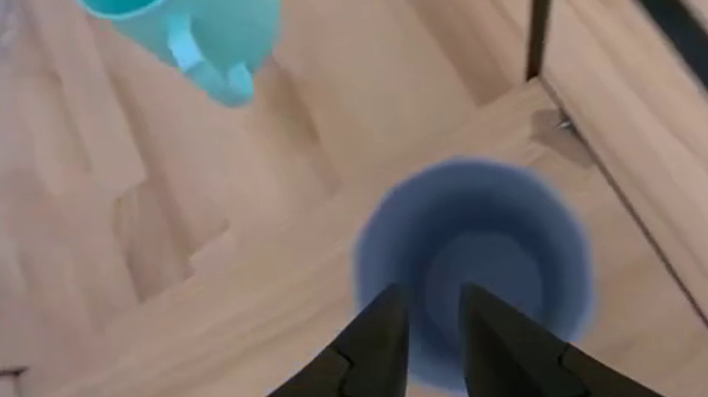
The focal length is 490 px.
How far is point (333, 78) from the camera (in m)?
0.369
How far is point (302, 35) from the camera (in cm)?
38.3
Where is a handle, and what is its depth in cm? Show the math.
Location: (229, 87)
Edge pixels: (167, 27), (248, 100)
Size in the image = √((248 − 167)² + (100 − 27)²) = 109 px
True size ≈ 6.2 cm
Depth = focal length × true size ÷ size in the image = 490 × 6.2 ÷ 109 = 27.9 cm
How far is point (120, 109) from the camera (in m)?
0.412
